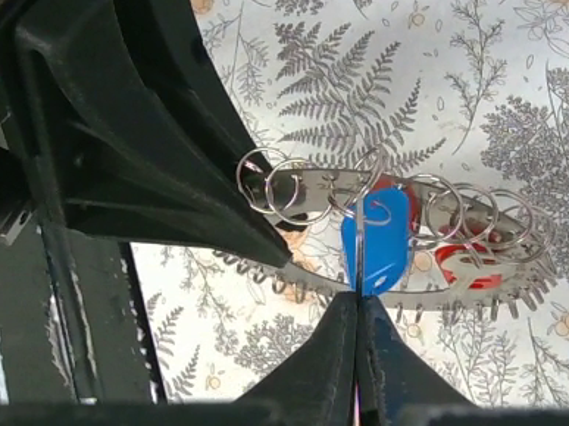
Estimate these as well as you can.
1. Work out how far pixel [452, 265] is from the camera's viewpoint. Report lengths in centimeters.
Approx. 20.0 centimeters
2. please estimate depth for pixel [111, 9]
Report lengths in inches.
Approx. 5.5 inches
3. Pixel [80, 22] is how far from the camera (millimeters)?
Approx. 132 millimeters
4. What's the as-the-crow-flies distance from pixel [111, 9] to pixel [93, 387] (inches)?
Approx. 13.7 inches
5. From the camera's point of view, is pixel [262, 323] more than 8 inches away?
Yes
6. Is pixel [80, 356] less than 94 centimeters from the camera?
Yes
